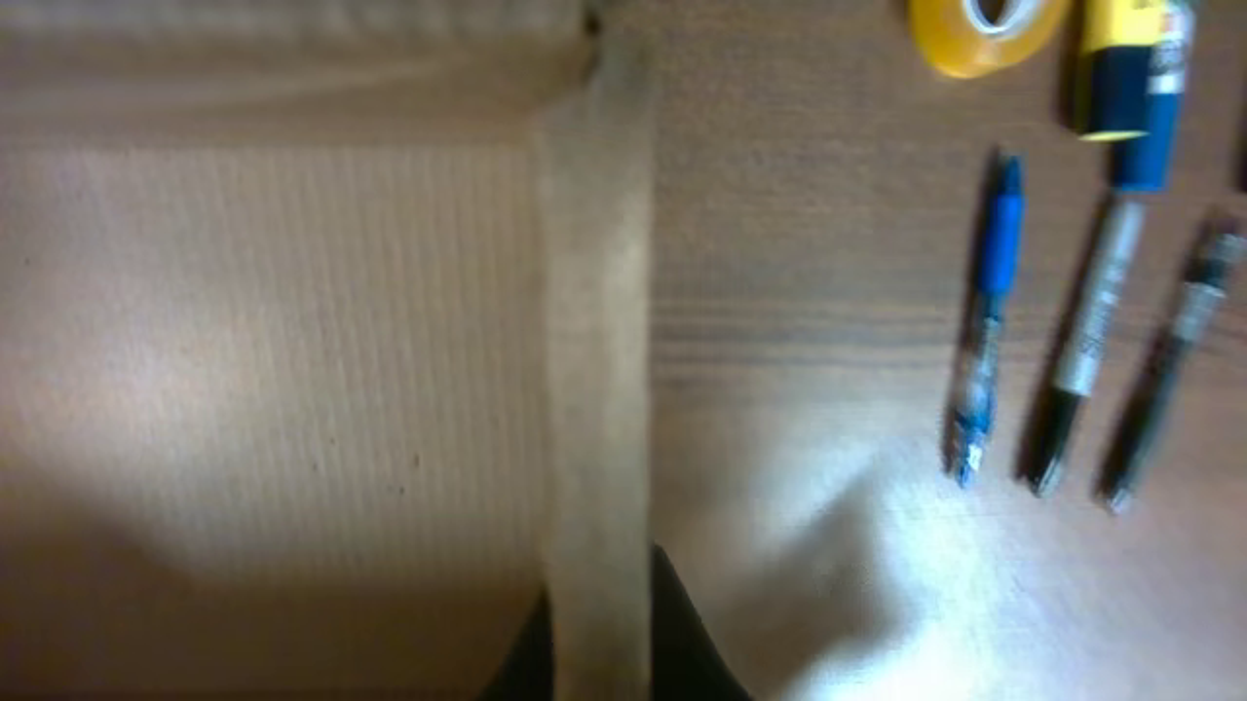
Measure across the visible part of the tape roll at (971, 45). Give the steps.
Physical span ≈ 4.9 cm
Edge pixels: (916, 38), (1047, 38)
Span in the image = 1047 - 916 = 131 px
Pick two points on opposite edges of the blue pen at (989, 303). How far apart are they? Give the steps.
Physical span ≈ 14.8 cm
Edge pixels: (962, 485), (1012, 156)
Span in the image = sqrt((1012 - 962)^2 + (485 - 156)^2) = 333 px
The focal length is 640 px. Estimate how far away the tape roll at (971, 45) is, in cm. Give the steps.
Distance = focal length * physical span / span in the image = 640 * 4.9 / 131 = 23.9 cm
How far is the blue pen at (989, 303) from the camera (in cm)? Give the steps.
Distance = focal length * physical span / span in the image = 640 * 14.8 / 333 = 28.4 cm
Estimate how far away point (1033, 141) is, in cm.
27.1
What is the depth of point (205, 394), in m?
0.246
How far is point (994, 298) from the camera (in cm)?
27.2
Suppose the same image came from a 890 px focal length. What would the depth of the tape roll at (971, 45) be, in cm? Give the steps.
Distance = focal length * physical span / span in the image = 890 * 4.9 / 131 = 33.3 cm
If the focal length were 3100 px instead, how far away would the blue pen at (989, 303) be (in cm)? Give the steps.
Distance = focal length * physical span / span in the image = 3100 * 14.8 / 333 = 137.8 cm
